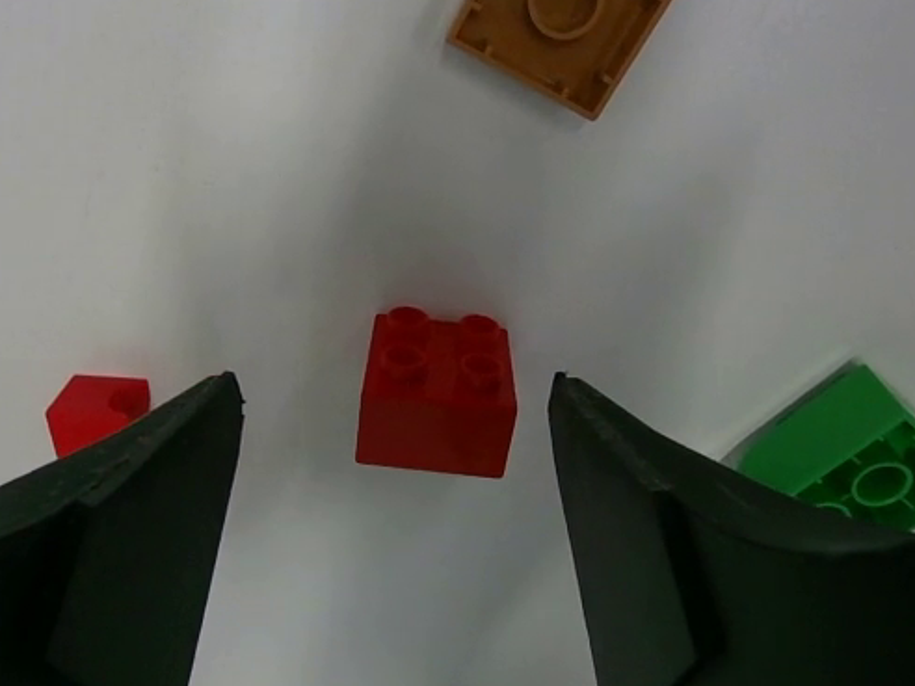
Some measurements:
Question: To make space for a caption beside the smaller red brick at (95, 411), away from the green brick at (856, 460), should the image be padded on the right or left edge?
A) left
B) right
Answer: A)

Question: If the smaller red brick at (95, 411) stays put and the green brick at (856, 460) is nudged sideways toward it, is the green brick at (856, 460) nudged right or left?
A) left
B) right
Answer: A)

